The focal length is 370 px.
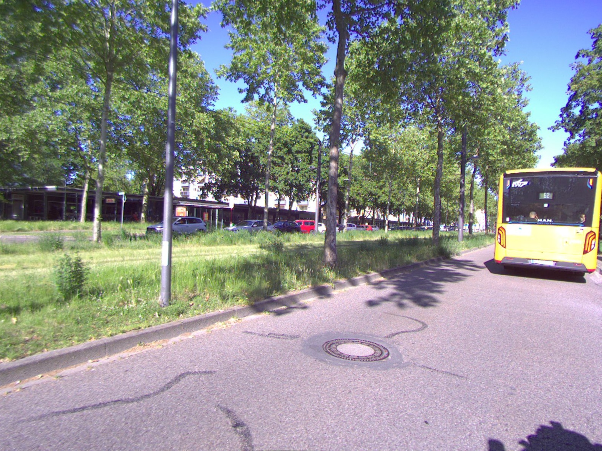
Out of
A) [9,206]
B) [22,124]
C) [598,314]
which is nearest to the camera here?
[598,314]

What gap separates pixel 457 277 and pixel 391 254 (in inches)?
132

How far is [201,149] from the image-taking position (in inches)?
1420

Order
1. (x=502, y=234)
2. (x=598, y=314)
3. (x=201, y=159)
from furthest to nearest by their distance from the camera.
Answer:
1. (x=201, y=159)
2. (x=502, y=234)
3. (x=598, y=314)

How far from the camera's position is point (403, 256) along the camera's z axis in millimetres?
14115

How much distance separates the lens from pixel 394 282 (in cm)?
923

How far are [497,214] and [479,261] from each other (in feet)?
16.5

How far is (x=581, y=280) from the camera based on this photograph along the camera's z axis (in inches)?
437

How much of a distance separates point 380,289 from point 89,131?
3004 cm

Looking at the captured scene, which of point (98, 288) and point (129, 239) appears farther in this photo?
point (129, 239)

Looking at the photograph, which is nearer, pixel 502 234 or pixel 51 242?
pixel 502 234

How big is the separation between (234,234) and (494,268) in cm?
1320

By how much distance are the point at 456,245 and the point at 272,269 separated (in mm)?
14643

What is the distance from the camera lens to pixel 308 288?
7259 millimetres

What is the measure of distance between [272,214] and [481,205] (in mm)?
44022

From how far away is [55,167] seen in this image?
6158cm

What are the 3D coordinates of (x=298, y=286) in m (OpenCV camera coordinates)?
(-0.05, 1.15, 7.26)

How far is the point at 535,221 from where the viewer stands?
11182mm

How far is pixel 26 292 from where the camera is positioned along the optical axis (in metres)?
5.55

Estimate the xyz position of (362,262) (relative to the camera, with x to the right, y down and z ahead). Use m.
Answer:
(1.87, 1.08, 11.42)

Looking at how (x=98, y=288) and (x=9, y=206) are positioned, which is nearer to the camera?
(x=98, y=288)

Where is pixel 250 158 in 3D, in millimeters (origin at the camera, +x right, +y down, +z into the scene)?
(-6858, -8815, 50244)

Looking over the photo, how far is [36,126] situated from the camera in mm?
28153
